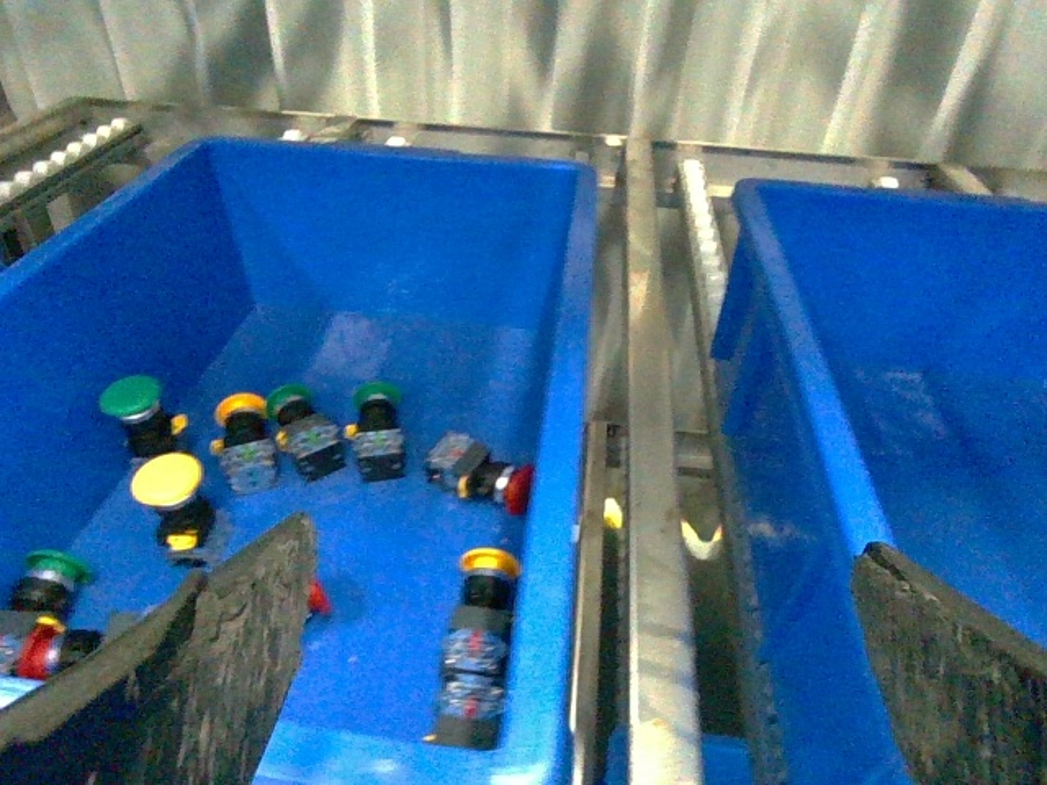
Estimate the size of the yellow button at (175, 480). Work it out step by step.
Actual size ≈ 4.2 cm
Opposite edges: (131, 480), (200, 480)
Size in pixels = 200 - 131 = 69 px
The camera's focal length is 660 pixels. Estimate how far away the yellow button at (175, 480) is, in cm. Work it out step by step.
Depth = focal length · actual size / size in pixels = 660 · 4.2 / 69 = 40.2 cm
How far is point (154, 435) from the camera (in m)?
0.462
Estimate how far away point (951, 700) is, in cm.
8.1
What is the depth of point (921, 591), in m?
0.086
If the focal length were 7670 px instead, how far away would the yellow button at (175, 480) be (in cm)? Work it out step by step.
Depth = focal length · actual size / size in pixels = 7670 · 4.2 / 69 = 466.9 cm
